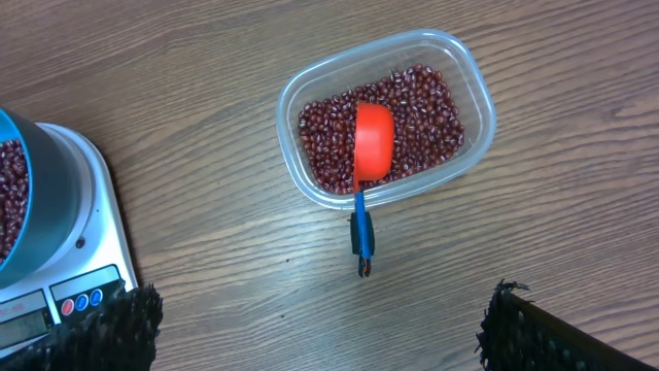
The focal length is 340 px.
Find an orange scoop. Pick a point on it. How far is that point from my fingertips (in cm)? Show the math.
Where the fingertips would meet: at (325, 306), depth ≈ 9.5 cm
Orange scoop: at (374, 130), depth ≈ 25.0 cm
Forward = object depth - fingertip depth = 25.0 - 9.5 = 15.5 cm
Right of the fingertips ≈ 3.6 cm
Down from the fingertips ≈ -7.5 cm
Distance = √(forward² + right² + down²) = √(15.5² + 3.6² + (-7.5)²) = 17.6 cm
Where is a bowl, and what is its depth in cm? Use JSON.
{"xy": [430, 47], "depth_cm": 26.6}
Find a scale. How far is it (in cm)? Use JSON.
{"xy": [54, 298], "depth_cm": 30.6}
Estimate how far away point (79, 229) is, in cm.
29.9
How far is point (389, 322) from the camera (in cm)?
30.3
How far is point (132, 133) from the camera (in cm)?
34.3
